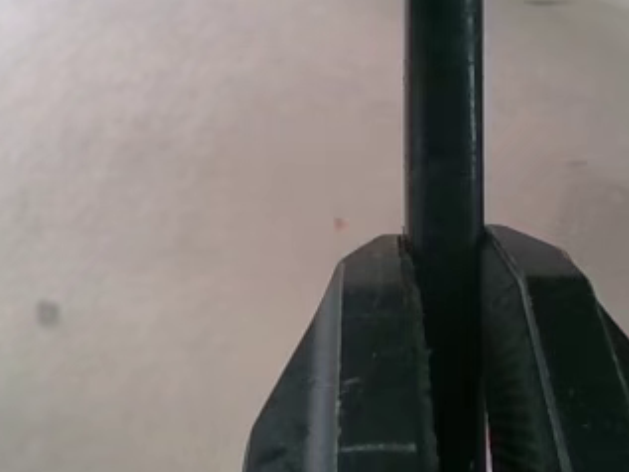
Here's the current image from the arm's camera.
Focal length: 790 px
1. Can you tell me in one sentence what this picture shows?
A dark gripper's fingers close around a smooth black rod, seen against a blurry pale beige surface.
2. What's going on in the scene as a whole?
Two dark, angular gripper fingers reach in from the bottom right, with a black rod running up between them to the top of the picture. Behind them is a plain, out-of-focus pinkish-beige surface with a few faint spots.
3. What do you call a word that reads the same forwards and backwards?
A palindrome
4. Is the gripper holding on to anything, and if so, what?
A smooth black rod
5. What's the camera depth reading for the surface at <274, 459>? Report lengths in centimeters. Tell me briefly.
Maybe 6 cm.
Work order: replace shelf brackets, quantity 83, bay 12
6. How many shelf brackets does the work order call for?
83
